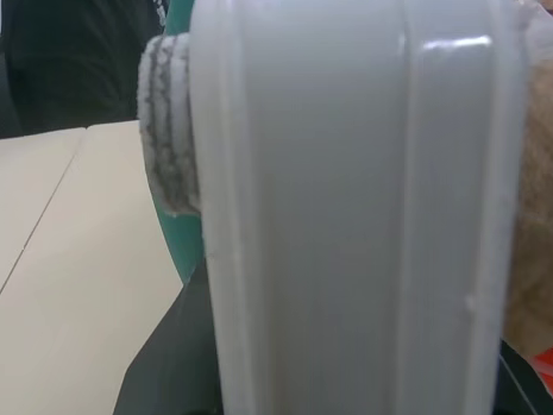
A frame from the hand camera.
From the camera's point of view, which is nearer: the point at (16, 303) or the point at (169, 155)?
point at (169, 155)

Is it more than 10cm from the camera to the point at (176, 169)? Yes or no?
No.

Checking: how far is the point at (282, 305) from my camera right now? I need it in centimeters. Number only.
6.1

